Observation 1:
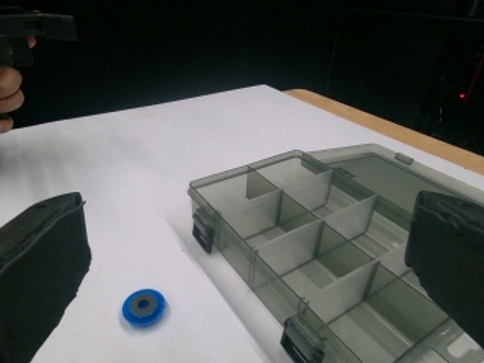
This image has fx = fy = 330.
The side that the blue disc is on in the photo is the left.
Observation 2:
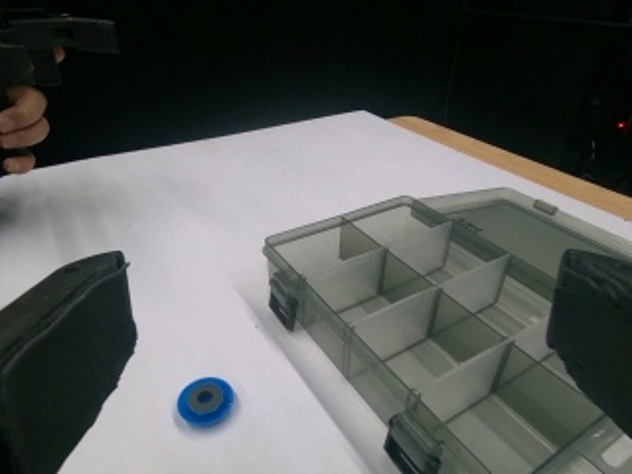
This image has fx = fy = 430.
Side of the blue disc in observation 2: left.
